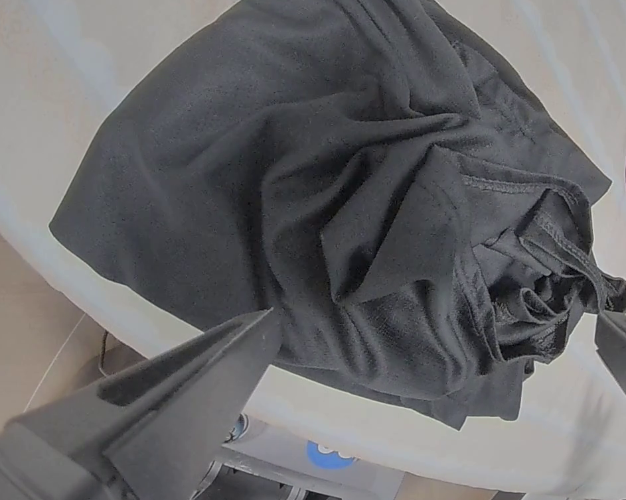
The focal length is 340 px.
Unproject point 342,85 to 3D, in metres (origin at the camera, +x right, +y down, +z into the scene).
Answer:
(0.009, -0.064, 0.127)

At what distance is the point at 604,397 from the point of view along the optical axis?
350mm

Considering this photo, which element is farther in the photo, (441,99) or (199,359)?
(441,99)

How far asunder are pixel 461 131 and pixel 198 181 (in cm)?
11.3

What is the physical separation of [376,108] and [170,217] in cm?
9.6

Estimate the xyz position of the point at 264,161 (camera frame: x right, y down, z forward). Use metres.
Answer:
(-0.019, -0.033, 0.134)

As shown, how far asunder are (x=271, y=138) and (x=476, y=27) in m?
0.151

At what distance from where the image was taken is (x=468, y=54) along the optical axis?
0.143 metres

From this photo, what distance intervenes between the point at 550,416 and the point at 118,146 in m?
0.424

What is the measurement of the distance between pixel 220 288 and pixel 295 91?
8.8cm

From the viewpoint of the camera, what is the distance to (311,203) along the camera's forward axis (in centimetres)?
13.5

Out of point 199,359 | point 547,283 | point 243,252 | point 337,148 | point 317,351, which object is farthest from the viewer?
point 547,283

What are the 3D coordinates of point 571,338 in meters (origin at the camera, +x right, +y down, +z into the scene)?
(0.238, 0.103, 0.279)

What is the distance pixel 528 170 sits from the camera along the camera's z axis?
190 mm

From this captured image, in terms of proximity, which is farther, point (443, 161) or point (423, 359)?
point (423, 359)

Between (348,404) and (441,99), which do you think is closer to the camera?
(441,99)

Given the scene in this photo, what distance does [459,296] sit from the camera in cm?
18.0

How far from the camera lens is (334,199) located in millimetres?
136

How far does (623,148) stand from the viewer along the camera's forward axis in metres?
0.236

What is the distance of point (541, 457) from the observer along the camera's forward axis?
1.064 feet

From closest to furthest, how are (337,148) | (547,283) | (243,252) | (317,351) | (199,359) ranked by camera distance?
(199,359), (337,148), (243,252), (317,351), (547,283)

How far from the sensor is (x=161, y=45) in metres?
0.135

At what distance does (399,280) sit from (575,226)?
127mm
